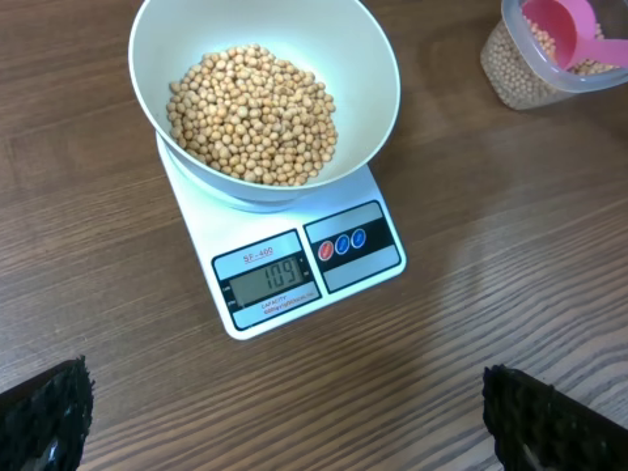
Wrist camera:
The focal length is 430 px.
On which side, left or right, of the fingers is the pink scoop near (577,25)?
Right.
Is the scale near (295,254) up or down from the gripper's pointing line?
Down.
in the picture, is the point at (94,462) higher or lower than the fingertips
Lower.
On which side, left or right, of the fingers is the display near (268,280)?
Left.
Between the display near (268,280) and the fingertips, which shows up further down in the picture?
The fingertips.
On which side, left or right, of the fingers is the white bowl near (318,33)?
Right.
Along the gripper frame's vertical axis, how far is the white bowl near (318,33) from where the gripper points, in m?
Up by 0.069 meters.
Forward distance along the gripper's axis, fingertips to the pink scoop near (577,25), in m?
0.324 meters.
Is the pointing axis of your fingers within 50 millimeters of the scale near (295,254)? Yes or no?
No.
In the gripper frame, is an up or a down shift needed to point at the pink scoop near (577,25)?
Up.
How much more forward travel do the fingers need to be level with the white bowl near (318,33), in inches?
11.0 inches.
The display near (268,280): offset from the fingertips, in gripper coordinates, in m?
Left by 0.021 meters, down by 0.093 meters and forward by 0.193 meters.
